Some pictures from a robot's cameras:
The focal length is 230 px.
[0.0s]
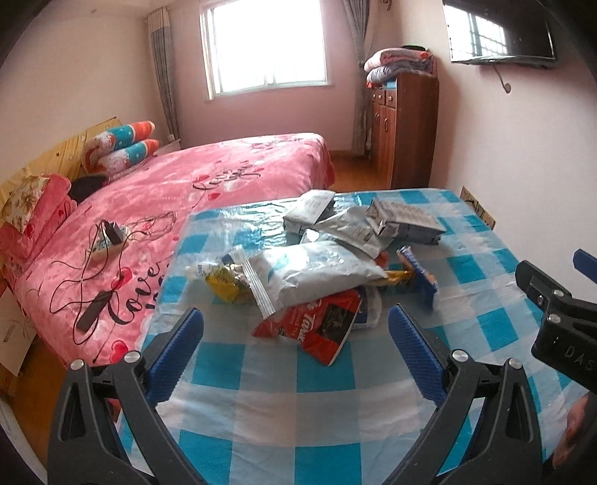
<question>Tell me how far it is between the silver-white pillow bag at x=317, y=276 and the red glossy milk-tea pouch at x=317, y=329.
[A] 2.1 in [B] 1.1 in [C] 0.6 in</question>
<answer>A</answer>
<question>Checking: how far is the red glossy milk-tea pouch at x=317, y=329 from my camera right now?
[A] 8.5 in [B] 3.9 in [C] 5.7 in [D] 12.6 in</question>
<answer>A</answer>
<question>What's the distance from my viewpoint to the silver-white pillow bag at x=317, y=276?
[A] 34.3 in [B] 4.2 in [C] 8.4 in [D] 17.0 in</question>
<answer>C</answer>
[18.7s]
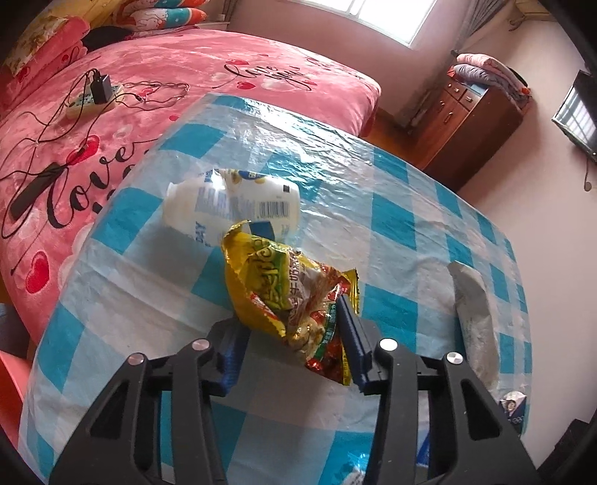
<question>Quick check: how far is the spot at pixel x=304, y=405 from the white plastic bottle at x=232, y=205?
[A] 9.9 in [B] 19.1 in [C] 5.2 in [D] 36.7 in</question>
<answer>C</answer>
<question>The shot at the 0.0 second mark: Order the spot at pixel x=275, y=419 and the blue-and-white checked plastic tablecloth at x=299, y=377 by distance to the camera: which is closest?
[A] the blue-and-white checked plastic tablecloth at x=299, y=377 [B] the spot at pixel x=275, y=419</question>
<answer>B</answer>
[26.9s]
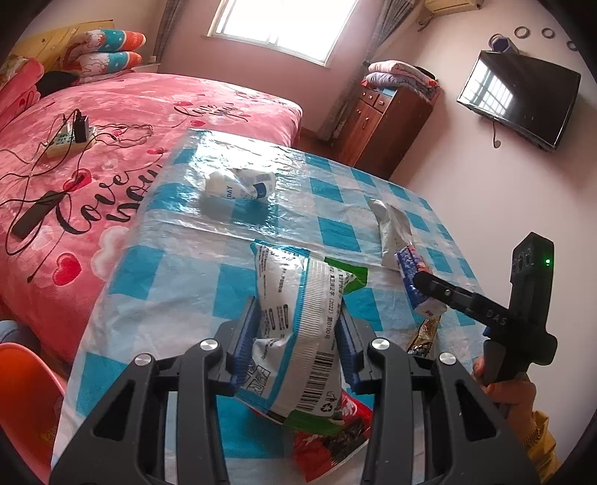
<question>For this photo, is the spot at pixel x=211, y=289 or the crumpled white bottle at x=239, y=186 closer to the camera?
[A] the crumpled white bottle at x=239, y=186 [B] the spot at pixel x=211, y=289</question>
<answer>B</answer>
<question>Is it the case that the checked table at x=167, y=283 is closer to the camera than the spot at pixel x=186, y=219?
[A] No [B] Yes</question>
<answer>B</answer>
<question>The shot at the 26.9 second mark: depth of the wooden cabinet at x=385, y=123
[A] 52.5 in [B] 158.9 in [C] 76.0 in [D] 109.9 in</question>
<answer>A</answer>
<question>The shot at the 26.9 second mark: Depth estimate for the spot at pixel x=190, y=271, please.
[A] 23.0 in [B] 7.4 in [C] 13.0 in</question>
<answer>B</answer>
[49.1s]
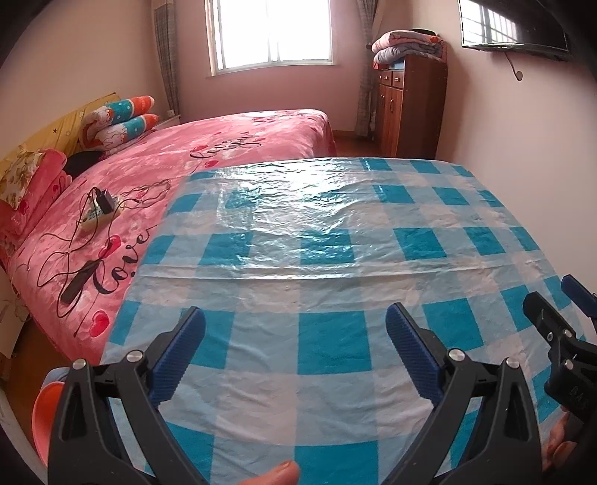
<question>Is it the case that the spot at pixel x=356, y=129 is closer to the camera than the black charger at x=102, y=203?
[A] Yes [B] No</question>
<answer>B</answer>
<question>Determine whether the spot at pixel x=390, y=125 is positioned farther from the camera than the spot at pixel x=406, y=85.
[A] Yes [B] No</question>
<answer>A</answer>
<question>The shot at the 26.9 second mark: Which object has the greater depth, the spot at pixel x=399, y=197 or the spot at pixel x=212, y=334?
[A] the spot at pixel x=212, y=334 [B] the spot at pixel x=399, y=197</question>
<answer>B</answer>
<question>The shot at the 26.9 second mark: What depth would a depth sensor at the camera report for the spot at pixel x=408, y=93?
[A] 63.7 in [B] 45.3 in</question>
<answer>B</answer>
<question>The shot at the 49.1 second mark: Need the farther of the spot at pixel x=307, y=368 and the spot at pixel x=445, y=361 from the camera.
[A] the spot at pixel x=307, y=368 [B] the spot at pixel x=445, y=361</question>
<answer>A</answer>
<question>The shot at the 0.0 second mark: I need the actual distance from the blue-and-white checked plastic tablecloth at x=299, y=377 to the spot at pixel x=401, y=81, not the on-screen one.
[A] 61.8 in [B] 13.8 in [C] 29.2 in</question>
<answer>A</answer>
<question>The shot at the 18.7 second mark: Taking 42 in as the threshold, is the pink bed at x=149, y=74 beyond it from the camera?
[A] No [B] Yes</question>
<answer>A</answer>
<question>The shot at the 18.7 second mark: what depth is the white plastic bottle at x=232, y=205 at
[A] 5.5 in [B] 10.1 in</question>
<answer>A</answer>
